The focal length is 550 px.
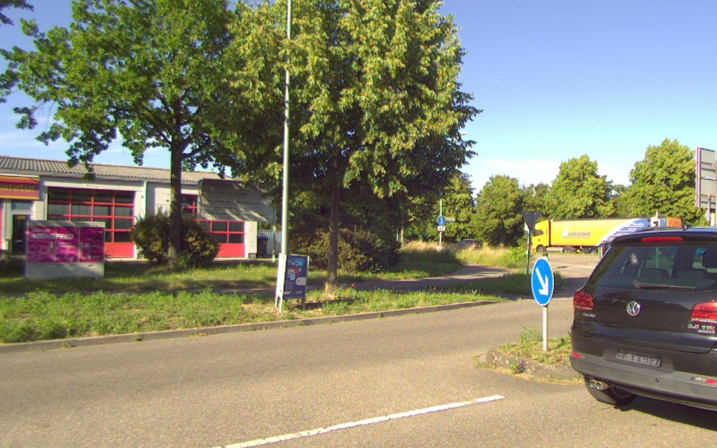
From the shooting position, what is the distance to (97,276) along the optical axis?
667 inches

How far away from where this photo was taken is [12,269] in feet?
58.5

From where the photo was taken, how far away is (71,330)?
9075mm

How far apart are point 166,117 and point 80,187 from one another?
51.0ft

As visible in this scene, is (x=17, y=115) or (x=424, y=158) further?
(x=17, y=115)

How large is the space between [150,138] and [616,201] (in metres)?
67.7

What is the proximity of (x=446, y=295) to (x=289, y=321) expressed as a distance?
5.34 m

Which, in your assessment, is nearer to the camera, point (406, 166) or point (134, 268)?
point (406, 166)

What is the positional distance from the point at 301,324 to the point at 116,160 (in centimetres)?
3023

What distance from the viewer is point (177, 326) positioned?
32.1 ft

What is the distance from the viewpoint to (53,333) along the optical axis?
8983mm

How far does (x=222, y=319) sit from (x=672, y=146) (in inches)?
2482

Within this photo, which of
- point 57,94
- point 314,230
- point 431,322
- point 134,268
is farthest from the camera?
point 314,230

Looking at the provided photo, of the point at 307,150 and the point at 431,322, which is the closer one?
the point at 431,322

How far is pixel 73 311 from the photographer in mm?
10272

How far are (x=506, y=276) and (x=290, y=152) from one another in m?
10.9

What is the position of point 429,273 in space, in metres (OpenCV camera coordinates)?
(2.99, 1.99, 23.00)

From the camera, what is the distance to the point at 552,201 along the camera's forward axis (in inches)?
2751

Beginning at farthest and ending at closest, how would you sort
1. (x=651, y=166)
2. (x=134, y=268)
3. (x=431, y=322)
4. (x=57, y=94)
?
(x=651, y=166)
(x=134, y=268)
(x=57, y=94)
(x=431, y=322)

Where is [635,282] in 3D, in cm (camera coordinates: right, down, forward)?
(218, 44, 424)

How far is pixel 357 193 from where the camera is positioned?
14.9 m

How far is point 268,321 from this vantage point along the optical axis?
420 inches

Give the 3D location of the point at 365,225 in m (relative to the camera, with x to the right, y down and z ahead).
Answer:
(0.33, 0.06, 23.06)
